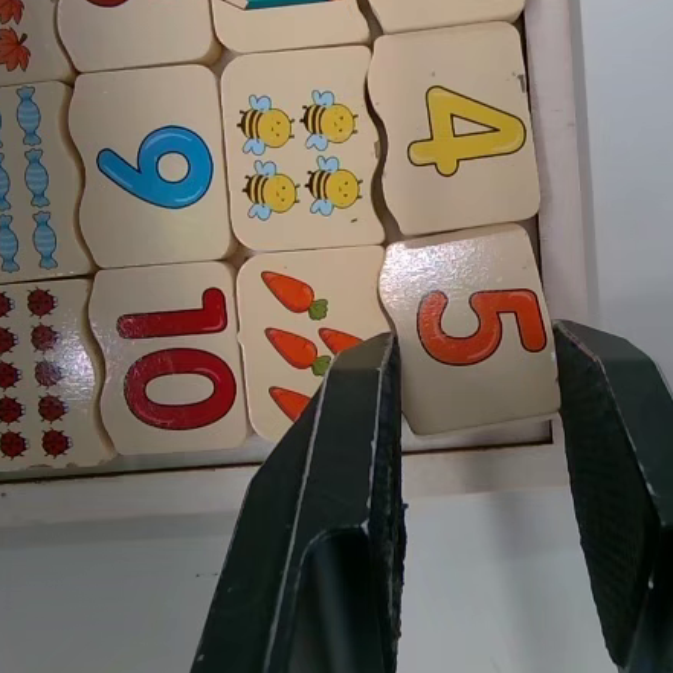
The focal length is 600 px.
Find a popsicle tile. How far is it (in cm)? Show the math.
Position in the image: (147, 133)
Endpoints: (140, 70), (159, 263)
Span in pixels = √((159 − 140)² + (263 − 70)²) = 194 px
True span ≈ 3.5 cm
Depth = focal length × true span ÷ span in pixels = 600 × 3.5 ÷ 194 = 10.8 cm
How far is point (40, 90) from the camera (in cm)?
10.7
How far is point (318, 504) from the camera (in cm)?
6.3
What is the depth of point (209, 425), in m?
0.112
